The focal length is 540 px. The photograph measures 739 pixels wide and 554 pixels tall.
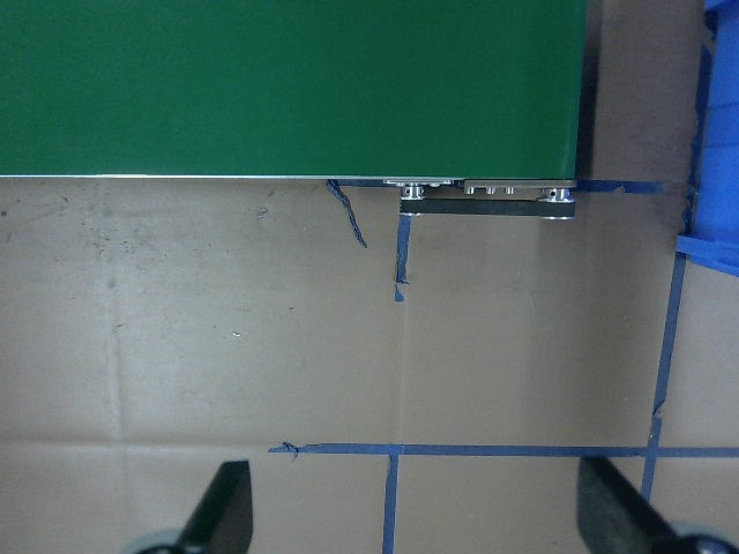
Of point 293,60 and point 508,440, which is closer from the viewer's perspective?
point 293,60

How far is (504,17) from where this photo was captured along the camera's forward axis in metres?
0.36

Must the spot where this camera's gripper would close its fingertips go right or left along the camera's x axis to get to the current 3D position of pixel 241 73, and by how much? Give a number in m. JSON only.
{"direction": "left", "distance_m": 0.098}

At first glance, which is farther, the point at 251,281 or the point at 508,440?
the point at 508,440

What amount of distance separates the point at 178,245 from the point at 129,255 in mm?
42

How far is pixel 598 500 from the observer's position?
13.1 cm

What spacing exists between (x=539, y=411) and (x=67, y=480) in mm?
433

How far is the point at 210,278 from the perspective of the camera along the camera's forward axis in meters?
0.45

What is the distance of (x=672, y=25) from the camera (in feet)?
1.39

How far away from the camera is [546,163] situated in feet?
1.22

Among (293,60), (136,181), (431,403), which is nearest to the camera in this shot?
(293,60)

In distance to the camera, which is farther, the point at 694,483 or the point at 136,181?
the point at 694,483

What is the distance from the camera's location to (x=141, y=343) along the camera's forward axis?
1.520 ft

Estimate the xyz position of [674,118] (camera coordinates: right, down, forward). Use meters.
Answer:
(0.247, -0.130, 0.437)

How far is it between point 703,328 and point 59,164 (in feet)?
1.74

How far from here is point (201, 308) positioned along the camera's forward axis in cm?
45.9

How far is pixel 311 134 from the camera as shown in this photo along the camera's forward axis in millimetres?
366

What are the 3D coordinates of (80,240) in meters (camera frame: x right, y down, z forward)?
(-0.242, -0.030, 0.446)

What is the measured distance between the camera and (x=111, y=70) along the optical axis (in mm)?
356

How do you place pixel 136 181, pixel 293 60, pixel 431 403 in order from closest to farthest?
pixel 293 60 → pixel 136 181 → pixel 431 403

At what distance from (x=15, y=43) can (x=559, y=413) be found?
0.51 meters

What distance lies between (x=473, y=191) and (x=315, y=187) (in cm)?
13.3

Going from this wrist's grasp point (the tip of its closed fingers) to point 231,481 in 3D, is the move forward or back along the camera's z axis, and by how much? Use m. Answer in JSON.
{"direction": "back", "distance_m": 0.028}

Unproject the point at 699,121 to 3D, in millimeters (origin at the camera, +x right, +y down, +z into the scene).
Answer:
(268, -127, 438)

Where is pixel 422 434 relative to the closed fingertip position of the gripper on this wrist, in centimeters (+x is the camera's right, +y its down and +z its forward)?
(3.3, 8.5, 32.5)

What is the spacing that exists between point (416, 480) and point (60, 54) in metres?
0.44

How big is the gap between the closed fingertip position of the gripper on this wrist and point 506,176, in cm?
26.2
